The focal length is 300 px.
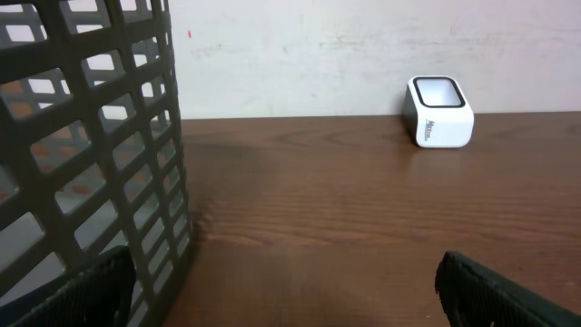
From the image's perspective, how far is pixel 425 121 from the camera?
0.46 metres

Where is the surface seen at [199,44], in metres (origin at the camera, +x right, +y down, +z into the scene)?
(-0.170, -0.216, 0.533)

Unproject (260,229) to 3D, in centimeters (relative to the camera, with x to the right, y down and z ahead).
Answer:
(-3.7, 7.4, 33.7)

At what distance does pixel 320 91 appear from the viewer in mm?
576

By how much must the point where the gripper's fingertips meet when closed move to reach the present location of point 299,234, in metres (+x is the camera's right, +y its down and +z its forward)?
(0.008, 0.045, 0.232)

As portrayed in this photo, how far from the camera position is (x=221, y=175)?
1.408ft

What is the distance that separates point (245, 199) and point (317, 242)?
115mm

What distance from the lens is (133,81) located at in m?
0.17

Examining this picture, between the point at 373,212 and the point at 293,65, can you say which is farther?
the point at 293,65

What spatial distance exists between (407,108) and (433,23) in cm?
15.1

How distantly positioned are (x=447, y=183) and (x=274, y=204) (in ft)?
0.78

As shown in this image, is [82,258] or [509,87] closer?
[82,258]

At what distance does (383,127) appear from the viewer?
552 millimetres

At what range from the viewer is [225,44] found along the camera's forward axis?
20.95 inches

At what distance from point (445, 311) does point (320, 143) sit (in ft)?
1.40

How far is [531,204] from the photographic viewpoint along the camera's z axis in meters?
0.36

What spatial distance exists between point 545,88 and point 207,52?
25.80 inches

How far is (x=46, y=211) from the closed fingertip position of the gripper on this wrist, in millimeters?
105

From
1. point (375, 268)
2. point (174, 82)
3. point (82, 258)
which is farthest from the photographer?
point (375, 268)

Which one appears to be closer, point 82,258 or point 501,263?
point 82,258

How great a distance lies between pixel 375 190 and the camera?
394mm

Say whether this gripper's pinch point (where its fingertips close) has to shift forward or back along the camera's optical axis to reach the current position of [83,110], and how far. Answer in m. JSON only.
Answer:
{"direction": "forward", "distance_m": 0.037}

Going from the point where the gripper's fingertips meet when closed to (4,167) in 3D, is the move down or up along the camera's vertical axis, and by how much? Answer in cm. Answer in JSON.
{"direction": "up", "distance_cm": 3.2}

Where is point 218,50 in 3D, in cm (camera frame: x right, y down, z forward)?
(-13.6, -20.7, 53.7)

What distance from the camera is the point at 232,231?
13.19 inches

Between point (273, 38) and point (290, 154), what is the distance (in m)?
0.22

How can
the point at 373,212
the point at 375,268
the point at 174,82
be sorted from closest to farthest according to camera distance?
the point at 174,82, the point at 375,268, the point at 373,212
